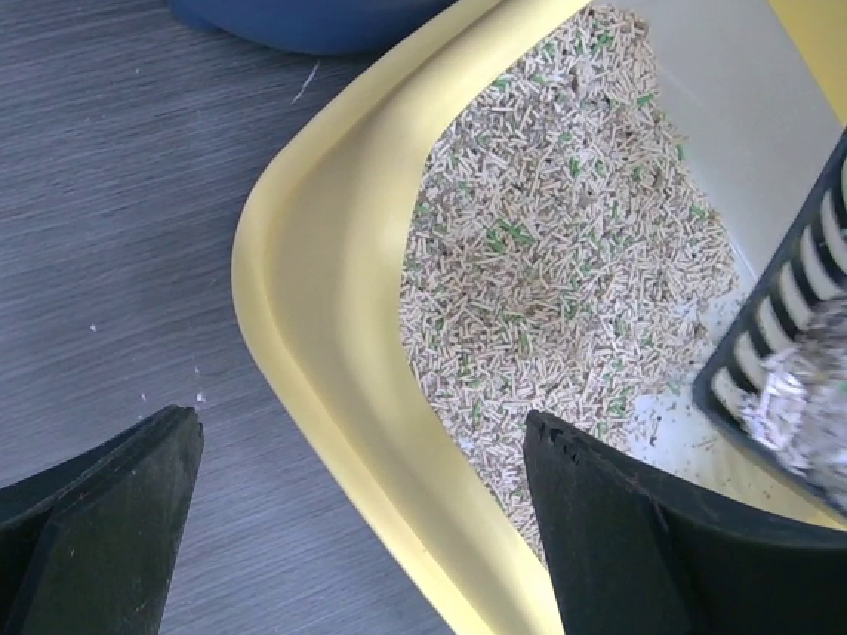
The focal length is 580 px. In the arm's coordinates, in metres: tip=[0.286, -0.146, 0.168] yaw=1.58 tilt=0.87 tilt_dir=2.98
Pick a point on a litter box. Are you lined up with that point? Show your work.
Litter box: at (752, 82)
Going straight down, the gripper lands at: (305, 381)
Gap right in the image ≈ 0.225 m
Gap up in the image ≈ 0.154 m
Image right, in the arm's axes = (cos(yaw), sin(yaw)) = (cos(1.58), sin(1.58)) = (-0.009, 1.000)
Image up, in the arm's axes = (-sin(yaw), cos(yaw)) = (-1.000, -0.009)
Move = gap right × image right + gap up × image up = 0.225 × (-0.009, 1.000) + 0.154 × (-1.000, -0.009) = (-0.156, 0.224) m
Target = tip + move = (0.286, -0.146) + (-0.156, 0.224) = (0.130, 0.078) m
Length of the move = √((-0.156)² + 0.224²) = 0.273 m
Lined up (within 0.02 m)? 0.273 ≥ 0.02, so no
